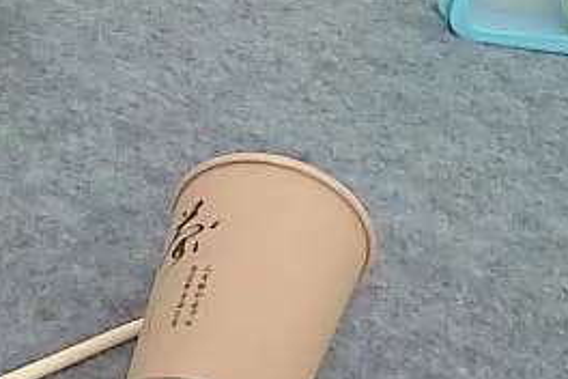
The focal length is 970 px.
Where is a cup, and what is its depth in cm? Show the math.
Pixel: (246, 311)
Edges: (155, 275), (327, 349)
Size in the image = sqrt((327 - 155)**2 + (349 - 275)**2) = 187 px
True size ~ 6.2 cm
Distance = focal length * true size / size in the image = 970 * 6.2 / 187 = 32.2 cm
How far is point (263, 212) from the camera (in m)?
0.32
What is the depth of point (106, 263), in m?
0.37
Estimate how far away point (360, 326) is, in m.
0.39
